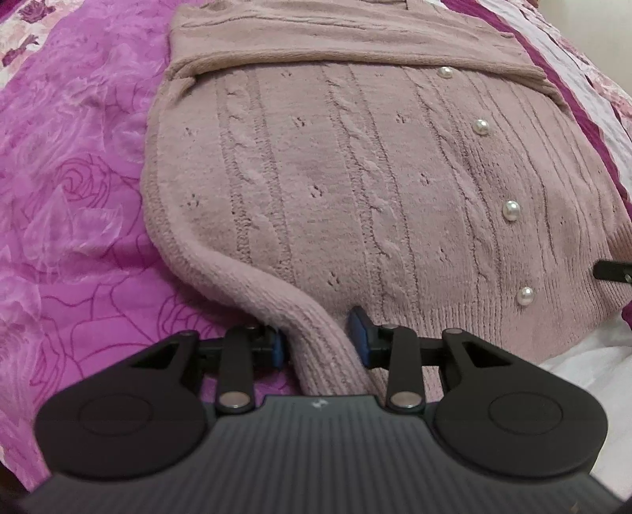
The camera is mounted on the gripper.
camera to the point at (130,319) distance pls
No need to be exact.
About 12 centimeters.

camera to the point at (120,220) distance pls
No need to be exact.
About 14 centimeters.

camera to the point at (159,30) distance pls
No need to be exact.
About 23 centimeters.

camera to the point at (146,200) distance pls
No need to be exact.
About 13 centimeters.

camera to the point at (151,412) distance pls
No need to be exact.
About 5 centimeters.

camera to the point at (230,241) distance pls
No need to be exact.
About 14 centimeters.

